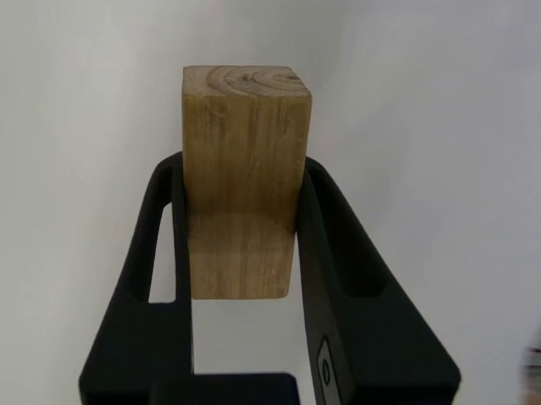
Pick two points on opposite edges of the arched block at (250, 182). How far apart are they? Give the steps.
True size ≈ 2.8 cm
Endpoints: (184, 182), (301, 182)
Size in the image = 301 - 184 = 117 px
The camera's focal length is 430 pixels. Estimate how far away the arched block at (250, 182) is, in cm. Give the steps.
Depth = focal length * true size / size in the image = 430 * 2.8 / 117 = 10.3 cm
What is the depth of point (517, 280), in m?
0.219
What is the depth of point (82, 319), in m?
0.218
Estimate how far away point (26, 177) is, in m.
0.193
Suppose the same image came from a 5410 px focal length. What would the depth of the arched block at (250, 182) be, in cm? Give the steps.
Depth = focal length * true size / size in the image = 5410 * 2.8 / 117 = 129.5 cm
